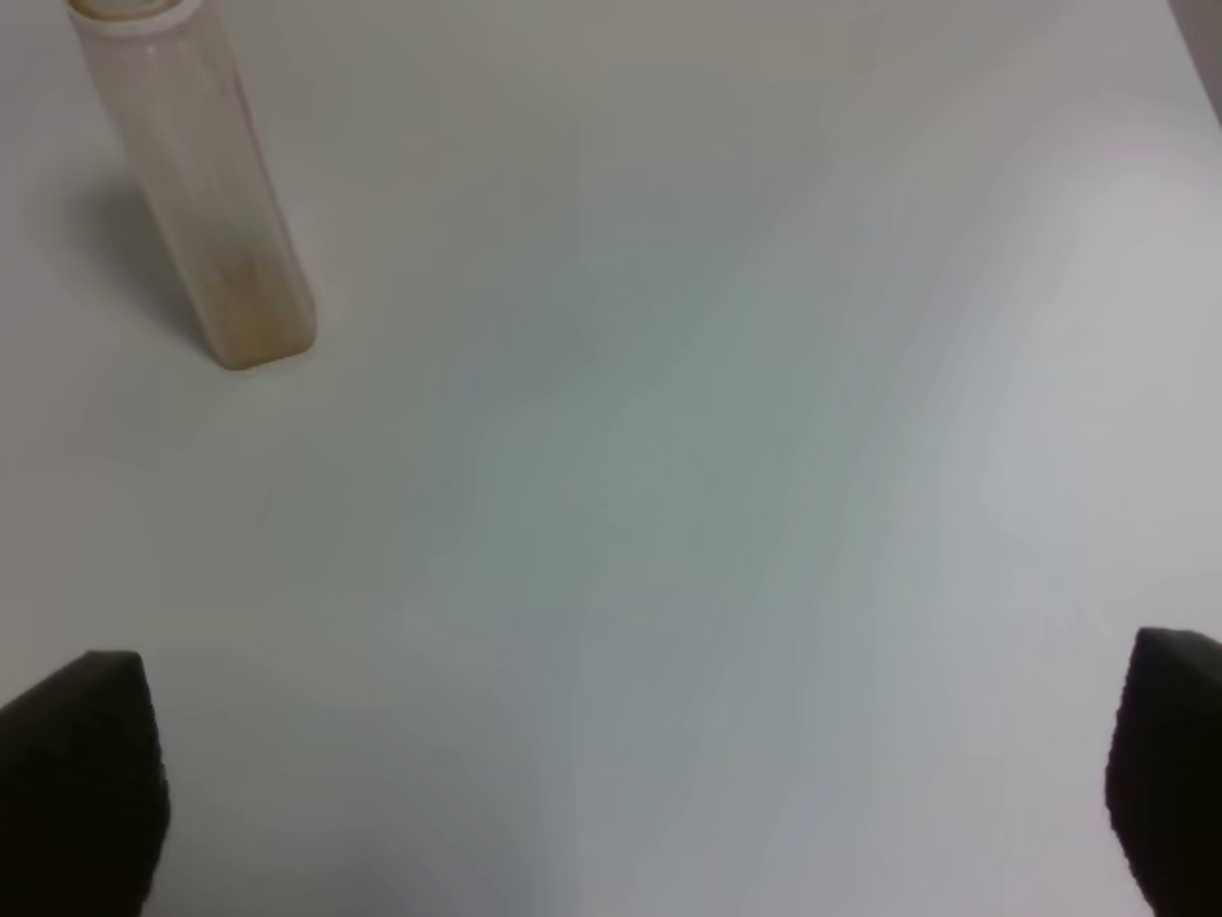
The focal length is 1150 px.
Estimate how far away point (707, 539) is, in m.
0.392
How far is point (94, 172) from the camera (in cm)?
51.4
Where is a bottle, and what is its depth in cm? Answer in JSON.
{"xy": [159, 56], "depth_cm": 35.3}
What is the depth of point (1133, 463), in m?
0.410
